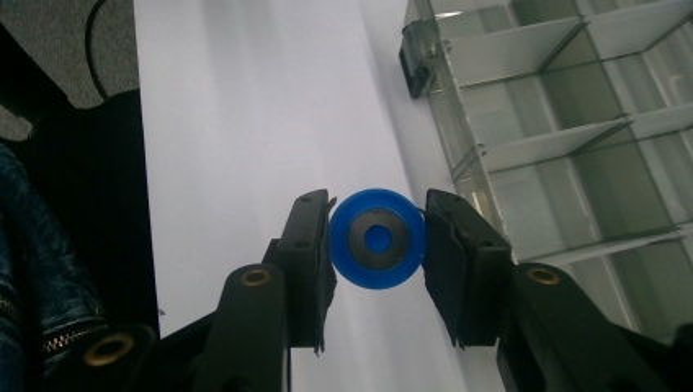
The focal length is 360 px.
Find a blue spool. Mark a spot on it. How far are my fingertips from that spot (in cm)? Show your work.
Where the fingertips would meet: at (374, 216), depth: about 11.2 cm
Blue spool: at (376, 224), depth: about 9.1 cm
Forward = object depth - fingertip depth = 9.1 - 11.2 = -2.1 cm
Right of the fingertips: about -0.1 cm
Down from the fingertips: about 0.1 cm
Total distance = sqrt(forward^2 + right^2 + down^2) = sqrt((-2.1)^2 + (-0.1)^2 + 0.1^2) = 2.1 cm
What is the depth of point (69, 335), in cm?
19.0
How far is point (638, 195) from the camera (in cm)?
14.5
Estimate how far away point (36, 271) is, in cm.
20.2
